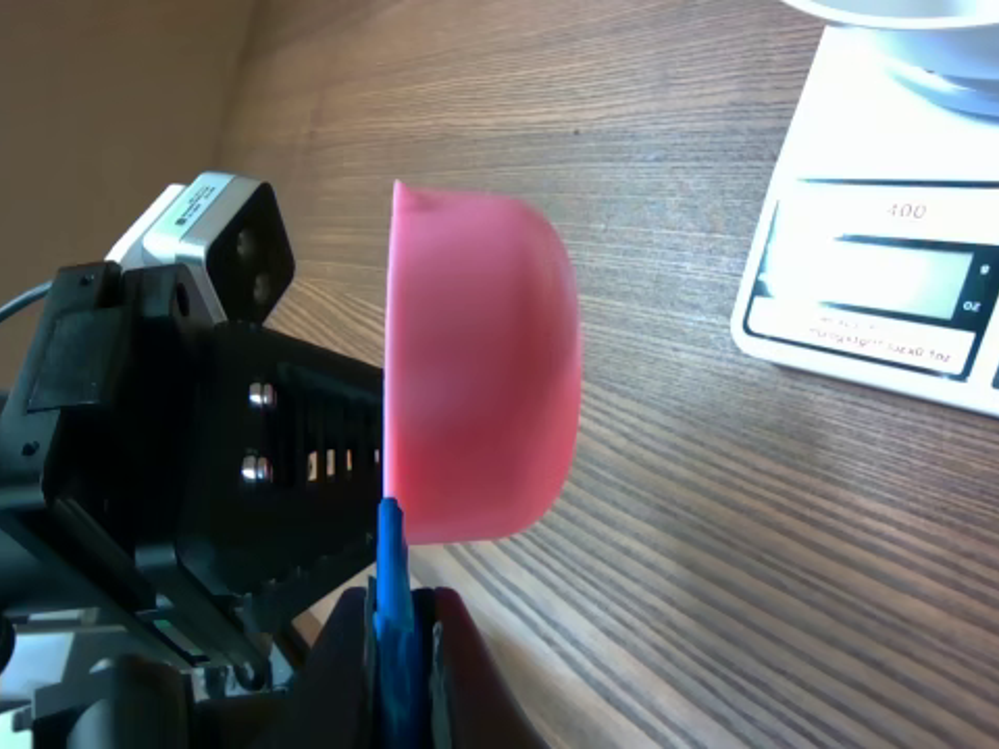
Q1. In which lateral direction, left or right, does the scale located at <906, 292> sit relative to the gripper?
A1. right

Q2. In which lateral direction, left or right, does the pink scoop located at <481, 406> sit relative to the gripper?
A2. right

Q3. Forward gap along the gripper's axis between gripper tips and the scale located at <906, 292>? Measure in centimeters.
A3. 12.3 centimeters

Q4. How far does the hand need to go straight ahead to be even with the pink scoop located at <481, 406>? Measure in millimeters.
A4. 28 millimeters

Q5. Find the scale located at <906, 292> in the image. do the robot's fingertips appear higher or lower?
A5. lower

